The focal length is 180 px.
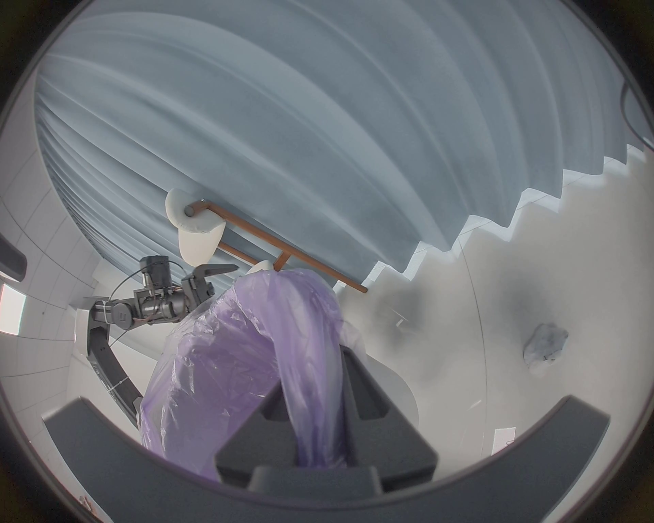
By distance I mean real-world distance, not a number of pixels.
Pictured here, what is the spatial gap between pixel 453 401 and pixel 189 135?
3.300ft

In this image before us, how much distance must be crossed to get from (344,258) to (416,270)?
0.892ft

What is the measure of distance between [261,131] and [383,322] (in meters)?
0.678

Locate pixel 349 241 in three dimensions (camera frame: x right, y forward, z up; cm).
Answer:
(8.8, 66.5, 7.8)

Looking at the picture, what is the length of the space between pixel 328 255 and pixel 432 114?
52.1 cm

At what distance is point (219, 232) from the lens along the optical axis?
618 mm

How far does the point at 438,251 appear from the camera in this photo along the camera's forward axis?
1.780ft

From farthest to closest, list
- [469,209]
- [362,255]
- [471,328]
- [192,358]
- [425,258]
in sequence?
[362,255]
[425,258]
[469,209]
[471,328]
[192,358]

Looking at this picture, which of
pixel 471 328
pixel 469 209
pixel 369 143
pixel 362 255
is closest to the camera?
pixel 369 143

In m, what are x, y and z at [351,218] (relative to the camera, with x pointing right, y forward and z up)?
(0.067, 0.460, 0.117)

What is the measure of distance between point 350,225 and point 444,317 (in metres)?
0.378

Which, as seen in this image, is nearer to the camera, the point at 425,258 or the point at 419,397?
the point at 419,397

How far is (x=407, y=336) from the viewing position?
1.633ft

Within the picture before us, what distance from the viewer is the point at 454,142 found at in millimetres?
289

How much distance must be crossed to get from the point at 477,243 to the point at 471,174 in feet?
0.708

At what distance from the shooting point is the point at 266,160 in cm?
34.8

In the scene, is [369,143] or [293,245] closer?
[369,143]

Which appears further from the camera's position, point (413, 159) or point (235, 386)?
point (413, 159)

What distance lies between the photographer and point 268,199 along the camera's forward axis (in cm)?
51.0

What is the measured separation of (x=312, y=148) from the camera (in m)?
0.371

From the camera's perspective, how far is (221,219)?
0.455 m

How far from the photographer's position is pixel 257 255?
797 mm

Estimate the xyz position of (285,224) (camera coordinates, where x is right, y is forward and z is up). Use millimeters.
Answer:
(-132, 555, 121)
